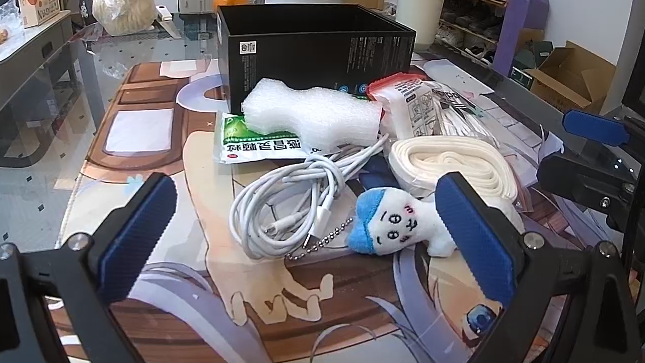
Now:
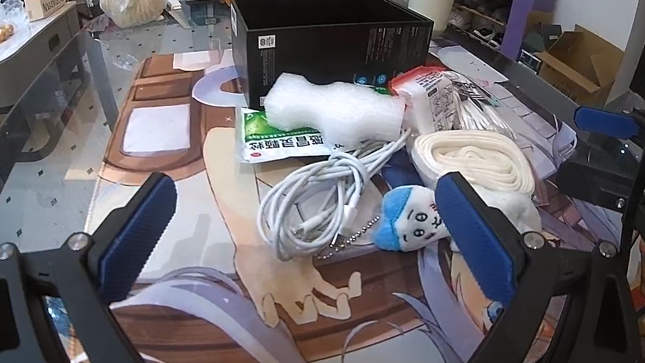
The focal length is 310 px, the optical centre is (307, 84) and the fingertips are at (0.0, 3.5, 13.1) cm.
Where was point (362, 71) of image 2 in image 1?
[344, 80]
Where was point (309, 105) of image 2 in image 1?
[287, 110]
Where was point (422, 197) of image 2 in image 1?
[397, 199]
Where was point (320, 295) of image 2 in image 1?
[291, 295]
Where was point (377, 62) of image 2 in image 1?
[359, 71]
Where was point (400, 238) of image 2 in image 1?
[374, 240]
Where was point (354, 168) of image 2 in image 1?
[328, 170]
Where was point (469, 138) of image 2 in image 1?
[448, 144]
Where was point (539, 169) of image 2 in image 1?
[523, 177]
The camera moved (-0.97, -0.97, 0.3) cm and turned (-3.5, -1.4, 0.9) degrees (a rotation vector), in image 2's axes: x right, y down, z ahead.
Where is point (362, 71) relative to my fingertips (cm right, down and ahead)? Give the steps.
Match in image 1: (344, 80)
Lens distortion: small
With the camera's turn undone = (344, 80) rotated by (3.5, 1.4, -0.9) degrees = (352, 60)
Parallax in y = 60 − 71 = -11 px
Pixels from centre = 60 − 84 = -24 px
Depth = (focal length × move down − pixels from centre × move ahead) / parallax = (310 × (-0.97) − (-24) × 0.3) / (-11) = (-300.7 − (-7.2)) / (-11) = -293.5 / (-11) = 26.7 cm
Right of the camera = (x − centre x) × depth / focal length = (362 − 307) × 26.7 / 310 = 4.7 cm
Down from the camera = (y − centre y) × depth / focal length = (71 − 84) × 26.7 / 310 = -1.1 cm
Offset = (right, down, depth) − fingertips = (4.7, -1.1, 26.7) − (0.0, 3.5, 13.1) = (4.7, -4.6, 13.6) cm
If I closed now, would that point be between the fingertips? no
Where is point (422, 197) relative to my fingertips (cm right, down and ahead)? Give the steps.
Match in image 1: (397, 199)
Lens distortion: too large to triangulate
Depth ≈ 14.3 cm
Right of the camera ≈ 5.9 cm
Down from the camera ≈ 5.8 cm
Offset = (right, down, depth) − fingertips = (5.9, 5.8, 14.3) − (0.0, 3.5, 13.1) = (5.9, 2.3, 1.2) cm
If I closed now, would that point be between the fingertips? no
